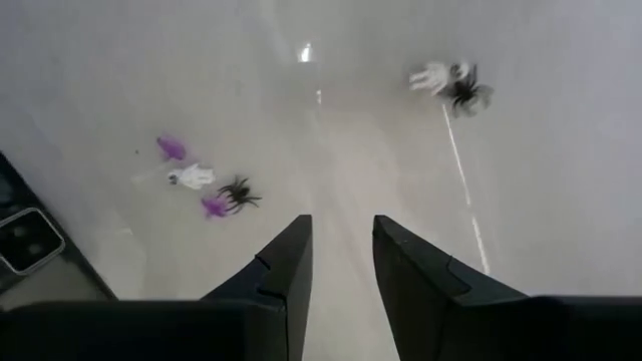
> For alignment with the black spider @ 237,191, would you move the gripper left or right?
left
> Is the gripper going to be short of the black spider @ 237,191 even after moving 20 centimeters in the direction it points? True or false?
false
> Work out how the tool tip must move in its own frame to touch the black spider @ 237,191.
left: 7.5 centimeters, down: 4.3 centimeters, forward: 14.4 centimeters
